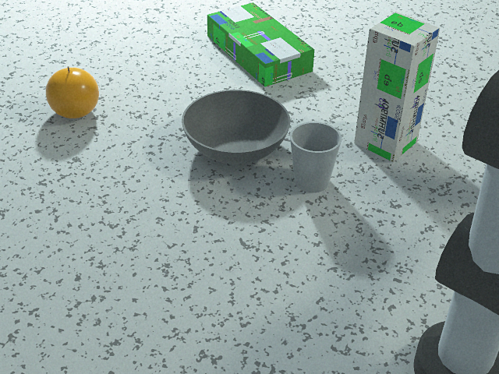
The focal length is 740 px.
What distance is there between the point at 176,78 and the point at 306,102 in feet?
0.762

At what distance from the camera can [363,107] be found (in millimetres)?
1098

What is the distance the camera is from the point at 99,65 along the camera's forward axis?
1.311 metres

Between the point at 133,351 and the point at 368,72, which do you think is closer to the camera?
the point at 133,351

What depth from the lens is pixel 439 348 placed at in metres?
0.799

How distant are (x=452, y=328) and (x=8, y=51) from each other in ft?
3.130

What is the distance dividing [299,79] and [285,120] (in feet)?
0.638

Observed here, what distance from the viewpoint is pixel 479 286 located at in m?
0.687

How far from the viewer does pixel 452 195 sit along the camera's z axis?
1.057m

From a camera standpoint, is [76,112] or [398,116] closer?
[398,116]

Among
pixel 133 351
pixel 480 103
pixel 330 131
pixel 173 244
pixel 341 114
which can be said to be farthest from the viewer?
pixel 341 114

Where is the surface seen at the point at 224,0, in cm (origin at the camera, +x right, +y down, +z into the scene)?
(-5.0, -38.1, 151.1)

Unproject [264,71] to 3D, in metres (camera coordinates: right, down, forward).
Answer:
(0.026, -0.195, 1.247)

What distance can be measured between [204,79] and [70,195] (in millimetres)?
354

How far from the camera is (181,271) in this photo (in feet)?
3.075

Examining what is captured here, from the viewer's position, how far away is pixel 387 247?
97.6cm

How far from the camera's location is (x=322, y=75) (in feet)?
4.260
